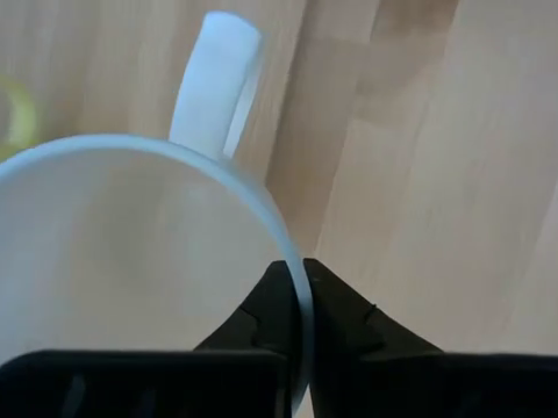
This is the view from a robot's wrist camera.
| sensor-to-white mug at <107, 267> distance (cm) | 13.0 |
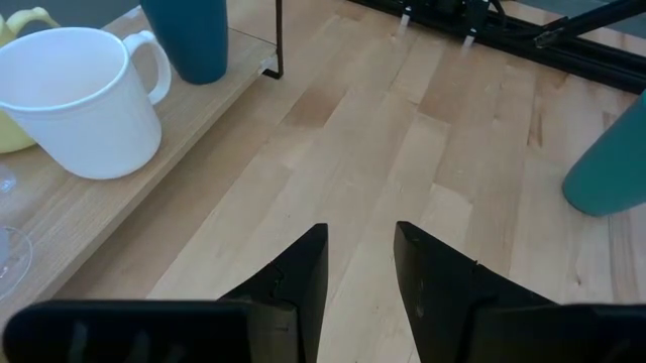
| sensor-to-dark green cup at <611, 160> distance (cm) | 30.8 |
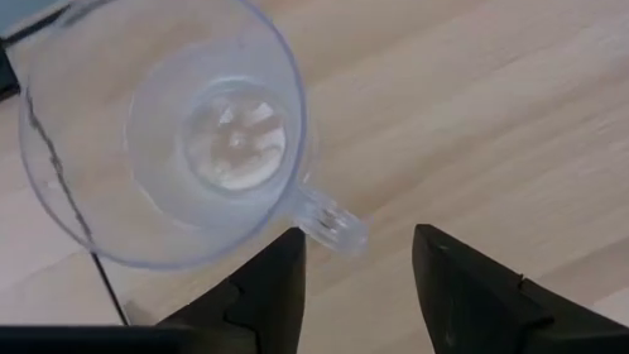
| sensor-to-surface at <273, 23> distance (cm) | 18.1 |
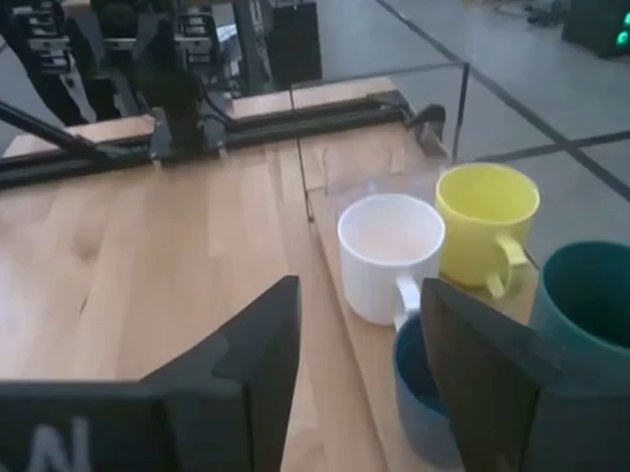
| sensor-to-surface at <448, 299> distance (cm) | 9.1 |
